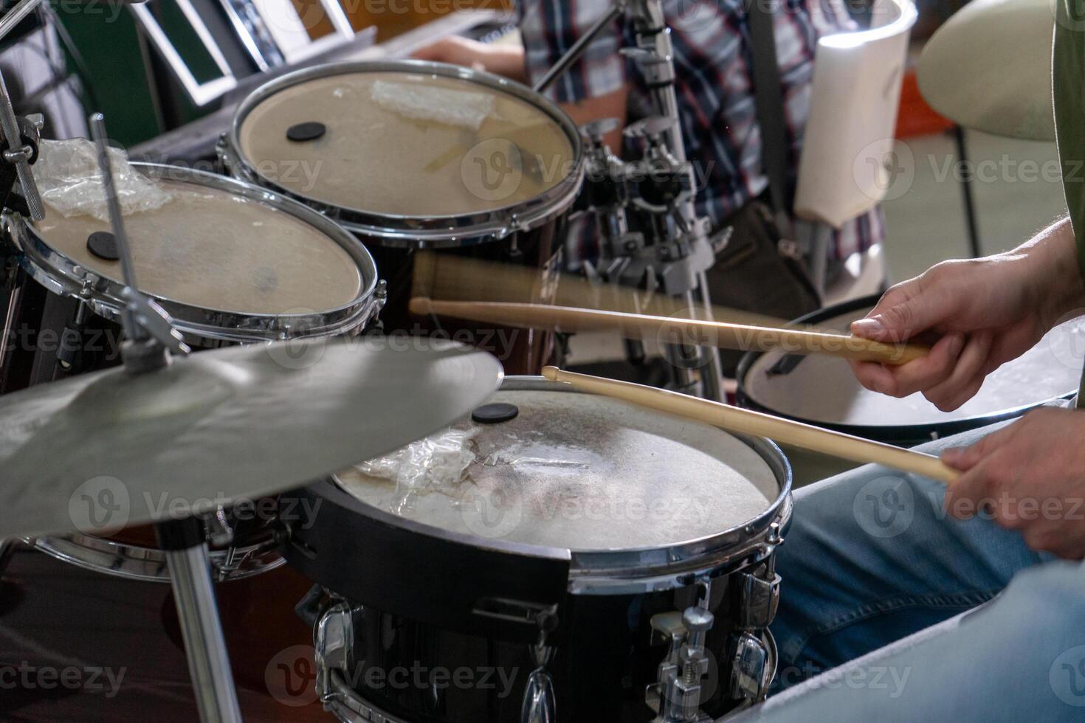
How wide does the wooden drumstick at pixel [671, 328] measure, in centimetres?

1.7 cm

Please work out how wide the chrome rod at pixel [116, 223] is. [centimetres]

0.8 cm

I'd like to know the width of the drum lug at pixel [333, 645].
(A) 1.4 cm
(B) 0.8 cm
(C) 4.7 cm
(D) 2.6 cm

(D)

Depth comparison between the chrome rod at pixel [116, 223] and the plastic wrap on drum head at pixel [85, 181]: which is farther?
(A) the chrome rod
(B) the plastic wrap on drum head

(B)

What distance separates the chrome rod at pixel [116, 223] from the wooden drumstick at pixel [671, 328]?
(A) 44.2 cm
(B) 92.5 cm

(A)

